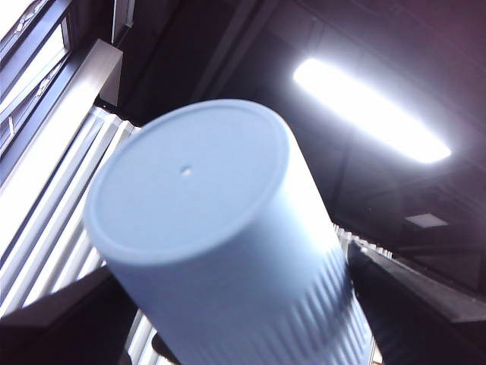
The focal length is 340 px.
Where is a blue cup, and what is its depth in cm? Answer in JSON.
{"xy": [221, 243], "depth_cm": 7.9}
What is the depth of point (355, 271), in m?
0.123
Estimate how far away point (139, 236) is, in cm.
8.3
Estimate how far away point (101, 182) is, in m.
0.098
